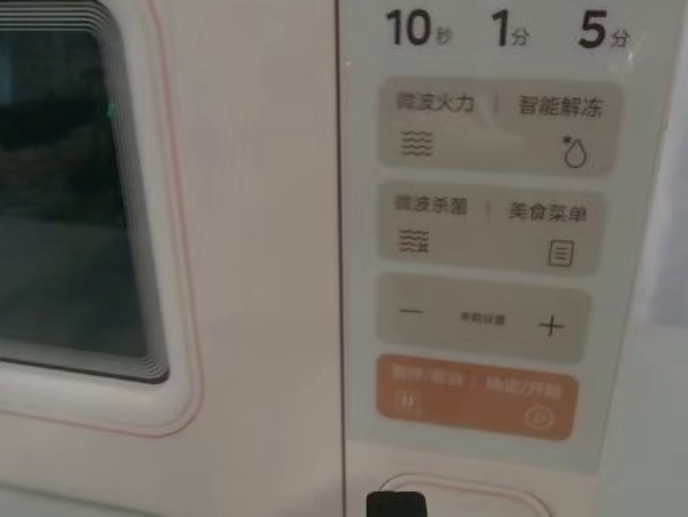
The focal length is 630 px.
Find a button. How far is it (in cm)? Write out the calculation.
Position in the image: (431, 311)
Opposite edges: (380, 306), (587, 328)
Size in pixels = sqrt((587 - 380)**2 + (328 - 306)**2) = 208 px
True size ~ 5.7 cm
Depth = focal length * true size / size in pixels = 630 * 5.7 / 208 = 17.3 cm
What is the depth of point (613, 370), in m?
0.174
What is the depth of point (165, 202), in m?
0.188
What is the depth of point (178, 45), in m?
0.167
